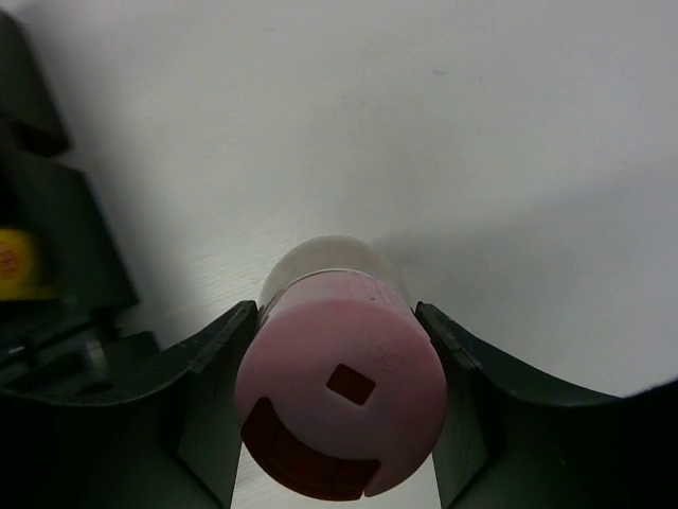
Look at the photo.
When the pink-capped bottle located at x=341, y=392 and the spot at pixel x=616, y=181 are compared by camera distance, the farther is the spot at pixel x=616, y=181.
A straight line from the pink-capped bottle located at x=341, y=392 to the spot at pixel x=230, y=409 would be 3.6 cm long.
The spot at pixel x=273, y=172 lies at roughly 29.2 cm from the camera.
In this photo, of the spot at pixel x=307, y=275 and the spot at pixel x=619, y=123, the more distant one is the spot at pixel x=619, y=123.
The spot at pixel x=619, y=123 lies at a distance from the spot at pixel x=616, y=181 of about 4.0 cm.
